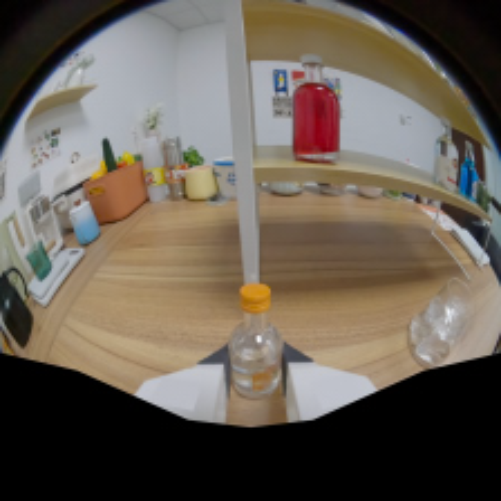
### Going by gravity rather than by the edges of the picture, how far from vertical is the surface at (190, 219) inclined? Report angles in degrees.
90

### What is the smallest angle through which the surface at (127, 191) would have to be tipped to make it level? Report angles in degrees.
81

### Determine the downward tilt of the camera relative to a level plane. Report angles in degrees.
35

